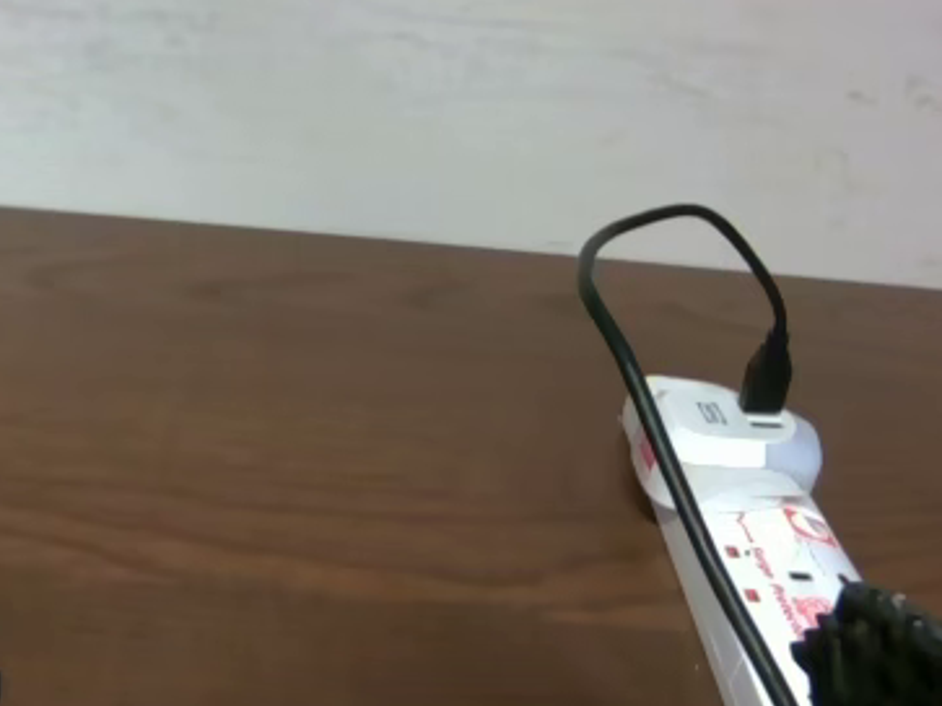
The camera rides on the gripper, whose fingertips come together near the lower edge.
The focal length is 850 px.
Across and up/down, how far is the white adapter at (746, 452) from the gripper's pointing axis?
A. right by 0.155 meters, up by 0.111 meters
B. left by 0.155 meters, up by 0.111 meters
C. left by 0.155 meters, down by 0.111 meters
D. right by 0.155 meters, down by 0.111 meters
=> D.
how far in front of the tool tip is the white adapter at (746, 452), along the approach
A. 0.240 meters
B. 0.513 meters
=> A.
